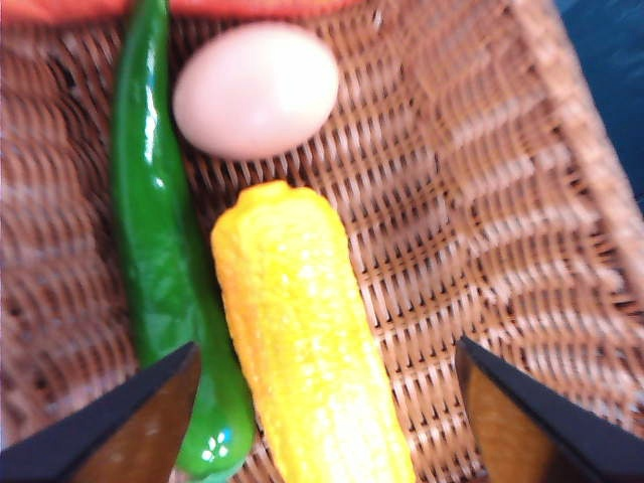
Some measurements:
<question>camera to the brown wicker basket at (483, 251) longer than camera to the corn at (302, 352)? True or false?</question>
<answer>true</answer>
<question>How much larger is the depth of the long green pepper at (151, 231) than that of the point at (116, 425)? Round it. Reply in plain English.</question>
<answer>Looks like 0.07 meters.</answer>
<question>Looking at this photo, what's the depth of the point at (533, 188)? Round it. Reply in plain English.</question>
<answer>0.17 meters, roughly.</answer>
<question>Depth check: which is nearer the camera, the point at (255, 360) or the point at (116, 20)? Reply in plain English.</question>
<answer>It's the point at (255, 360).</answer>
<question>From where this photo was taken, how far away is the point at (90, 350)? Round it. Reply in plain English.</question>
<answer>0.15 meters.</answer>
